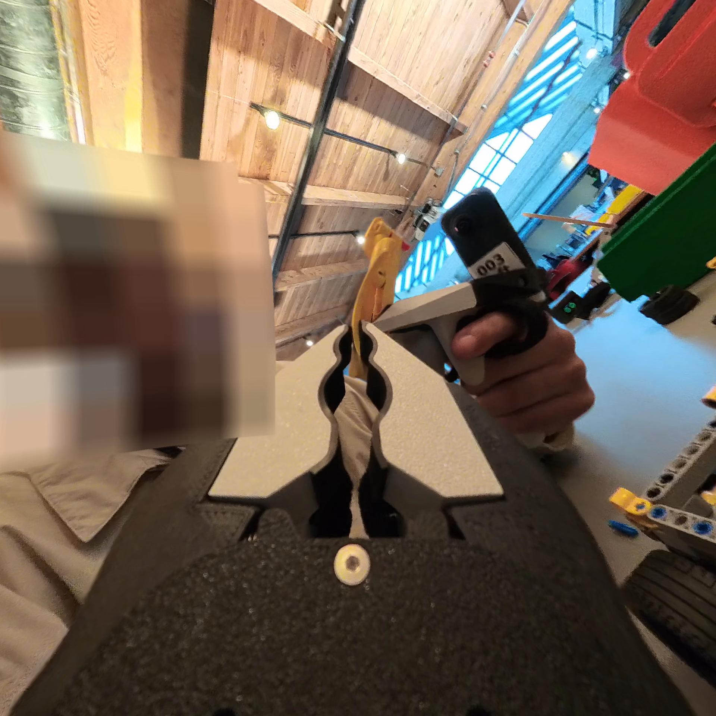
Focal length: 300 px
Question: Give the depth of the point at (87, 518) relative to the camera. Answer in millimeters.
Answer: 292 millimeters

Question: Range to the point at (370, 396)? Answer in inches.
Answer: 4.2 inches

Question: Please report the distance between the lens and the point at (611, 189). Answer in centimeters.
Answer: 311.3 centimeters

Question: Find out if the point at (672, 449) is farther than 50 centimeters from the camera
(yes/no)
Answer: no

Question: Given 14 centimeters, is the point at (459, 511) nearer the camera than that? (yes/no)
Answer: yes

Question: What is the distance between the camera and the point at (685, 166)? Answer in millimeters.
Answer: 545 millimeters

